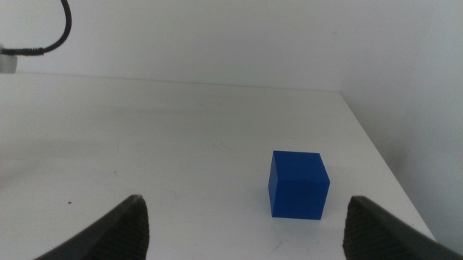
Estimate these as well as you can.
Teleop check — nudging the hand 8 centimetres forward, would it still be short of the blue cube @ column 299, row 180? Write 1 for yes and 0 for no. 1
The blue cube @ column 299, row 180 sits on which side of the fingers, left or right? right
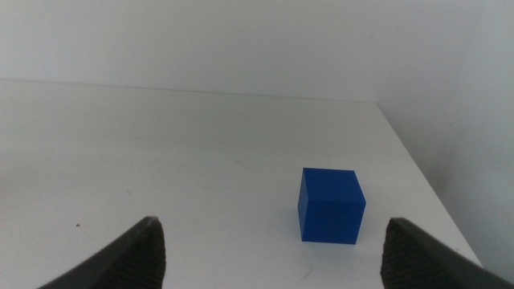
Teleop check — nudging the hand 8 centimetres forward, would it still be short of the blue cube @ column 331, row 201? Write 1 for yes and 0 for no. 1
The blue cube @ column 331, row 201 sits on which side of the fingers, left or right? right
